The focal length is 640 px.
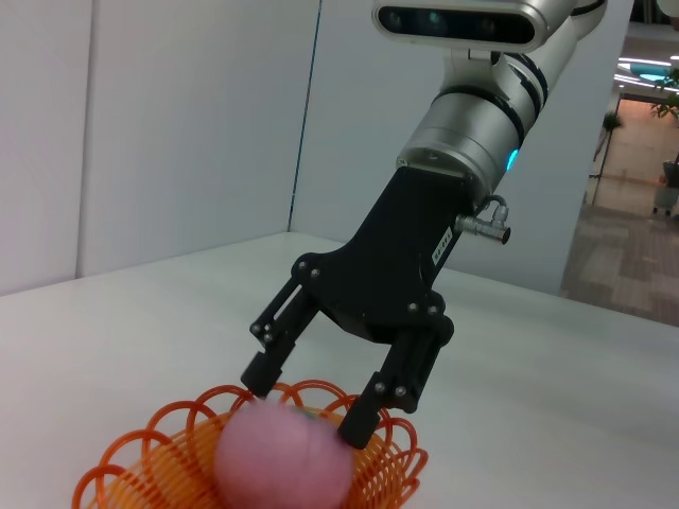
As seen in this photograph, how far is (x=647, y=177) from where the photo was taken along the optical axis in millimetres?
3219

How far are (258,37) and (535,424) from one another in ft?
1.85

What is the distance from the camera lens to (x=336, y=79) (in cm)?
93.4

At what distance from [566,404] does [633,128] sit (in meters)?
3.08

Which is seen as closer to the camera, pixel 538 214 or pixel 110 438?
pixel 110 438

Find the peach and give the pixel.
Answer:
(282,466)

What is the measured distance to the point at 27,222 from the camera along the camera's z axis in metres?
0.54

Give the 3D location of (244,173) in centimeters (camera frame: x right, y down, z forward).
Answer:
(-11.3, -10.8, 83.1)

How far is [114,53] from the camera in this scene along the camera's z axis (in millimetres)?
593

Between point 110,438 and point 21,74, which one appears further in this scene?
point 21,74

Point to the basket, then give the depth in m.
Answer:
(159,457), 0.304 m

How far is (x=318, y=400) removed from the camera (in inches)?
17.12

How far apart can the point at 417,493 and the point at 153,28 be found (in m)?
0.50

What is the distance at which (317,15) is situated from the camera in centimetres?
92.7

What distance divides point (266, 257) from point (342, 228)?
0.19 m

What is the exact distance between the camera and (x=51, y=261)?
0.57m

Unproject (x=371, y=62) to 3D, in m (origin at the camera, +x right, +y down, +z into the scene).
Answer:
(0.056, -0.276, 0.916)

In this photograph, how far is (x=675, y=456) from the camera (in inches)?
17.86
